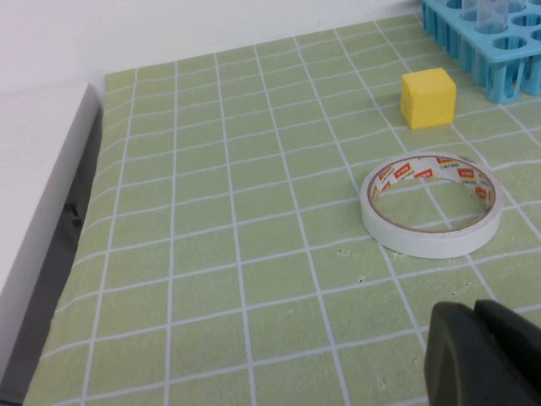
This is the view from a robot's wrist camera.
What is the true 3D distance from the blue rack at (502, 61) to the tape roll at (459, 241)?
~7.4 inches
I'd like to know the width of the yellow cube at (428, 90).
~1.9 inches
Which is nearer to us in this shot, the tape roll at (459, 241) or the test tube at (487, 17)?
the tape roll
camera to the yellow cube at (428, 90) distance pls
~17.1 inches
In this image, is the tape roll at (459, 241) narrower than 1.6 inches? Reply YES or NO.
NO
